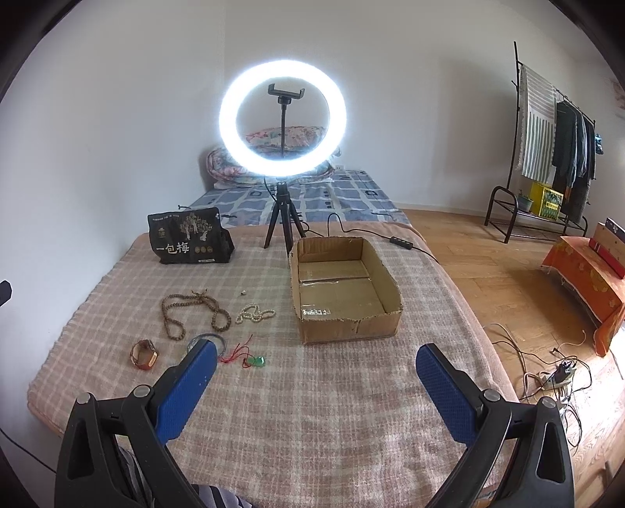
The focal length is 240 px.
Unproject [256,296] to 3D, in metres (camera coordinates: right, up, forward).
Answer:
(-0.121, -0.051, 0.484)

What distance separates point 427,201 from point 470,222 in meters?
0.420

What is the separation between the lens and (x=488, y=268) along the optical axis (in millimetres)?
1135

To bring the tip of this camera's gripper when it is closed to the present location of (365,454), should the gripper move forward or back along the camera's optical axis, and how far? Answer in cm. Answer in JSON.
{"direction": "forward", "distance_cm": 9.7}

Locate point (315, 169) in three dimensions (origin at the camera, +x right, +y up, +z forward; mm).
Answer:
(3, 566, 1256)

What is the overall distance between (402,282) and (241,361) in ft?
1.204

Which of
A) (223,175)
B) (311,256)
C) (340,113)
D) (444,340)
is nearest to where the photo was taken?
(444,340)

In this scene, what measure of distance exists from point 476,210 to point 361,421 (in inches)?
88.94

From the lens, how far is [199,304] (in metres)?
0.460

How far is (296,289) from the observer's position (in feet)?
1.461

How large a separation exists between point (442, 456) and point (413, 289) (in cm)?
34.7

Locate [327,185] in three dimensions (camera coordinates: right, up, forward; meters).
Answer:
(0.073, 0.474, 1.258)

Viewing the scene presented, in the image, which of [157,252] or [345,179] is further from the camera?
[345,179]

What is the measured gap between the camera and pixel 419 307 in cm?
44.3

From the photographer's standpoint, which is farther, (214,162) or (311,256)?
(214,162)

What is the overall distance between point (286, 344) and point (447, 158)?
6.465 feet

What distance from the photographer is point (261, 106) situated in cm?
139.5

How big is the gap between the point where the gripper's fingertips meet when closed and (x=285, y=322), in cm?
30.3

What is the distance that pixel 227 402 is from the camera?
29.0cm

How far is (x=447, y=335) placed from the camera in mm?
377

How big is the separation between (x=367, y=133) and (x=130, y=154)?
5.076 feet

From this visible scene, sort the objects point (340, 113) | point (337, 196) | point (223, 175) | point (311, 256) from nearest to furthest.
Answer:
1. point (340, 113)
2. point (311, 256)
3. point (337, 196)
4. point (223, 175)

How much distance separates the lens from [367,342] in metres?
0.382

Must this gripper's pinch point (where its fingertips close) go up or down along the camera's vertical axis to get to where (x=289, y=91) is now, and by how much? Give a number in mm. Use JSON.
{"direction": "up", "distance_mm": 392}

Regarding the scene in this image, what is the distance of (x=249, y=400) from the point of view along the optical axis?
0.972 ft

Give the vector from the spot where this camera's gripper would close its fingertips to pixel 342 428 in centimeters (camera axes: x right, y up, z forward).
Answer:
(3.5, -16.5, 13.1)

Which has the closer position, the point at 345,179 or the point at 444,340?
the point at 444,340
